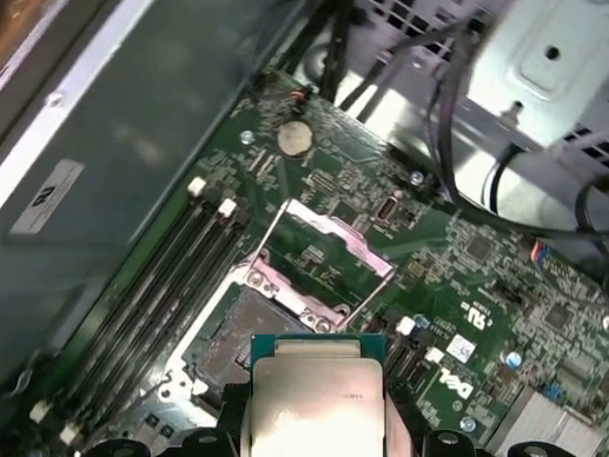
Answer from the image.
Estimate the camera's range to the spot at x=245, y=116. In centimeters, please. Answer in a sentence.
In this image, the depth of the spot at x=245, y=116 is roughly 27.2 cm.
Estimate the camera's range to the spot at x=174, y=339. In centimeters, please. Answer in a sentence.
In this image, the depth of the spot at x=174, y=339 is roughly 26.4 cm.
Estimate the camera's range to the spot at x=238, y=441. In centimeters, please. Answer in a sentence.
In this image, the depth of the spot at x=238, y=441 is roughly 11.9 cm.
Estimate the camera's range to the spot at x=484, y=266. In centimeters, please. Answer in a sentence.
In this image, the depth of the spot at x=484, y=266 is roughly 27.0 cm.
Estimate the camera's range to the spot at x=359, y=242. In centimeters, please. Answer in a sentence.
In this image, the depth of the spot at x=359, y=242 is roughly 26.8 cm.
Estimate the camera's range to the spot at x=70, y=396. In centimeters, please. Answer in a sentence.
In this image, the depth of the spot at x=70, y=396 is roughly 25.8 cm.
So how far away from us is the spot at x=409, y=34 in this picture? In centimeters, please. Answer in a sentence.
From the look of it, the spot at x=409, y=34 is 27.9 cm from the camera.
